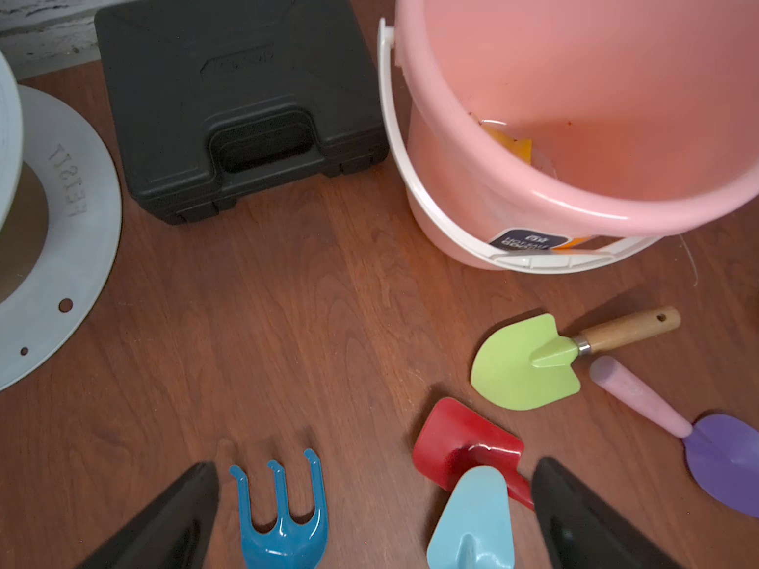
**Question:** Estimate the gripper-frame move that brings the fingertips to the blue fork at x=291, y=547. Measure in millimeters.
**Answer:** 73 millimeters left / 225 millimeters down / 91 millimeters forward

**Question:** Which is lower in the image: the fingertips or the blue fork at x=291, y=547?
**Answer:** the blue fork at x=291, y=547

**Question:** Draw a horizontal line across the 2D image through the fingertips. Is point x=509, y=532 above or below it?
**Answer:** below

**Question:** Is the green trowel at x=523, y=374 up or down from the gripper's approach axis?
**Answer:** down

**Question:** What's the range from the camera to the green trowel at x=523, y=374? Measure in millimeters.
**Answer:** 316 millimeters

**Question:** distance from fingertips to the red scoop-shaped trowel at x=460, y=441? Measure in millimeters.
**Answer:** 231 millimeters

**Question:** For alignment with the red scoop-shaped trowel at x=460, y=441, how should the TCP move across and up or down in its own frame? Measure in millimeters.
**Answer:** 75 millimeters right / 166 millimeters down

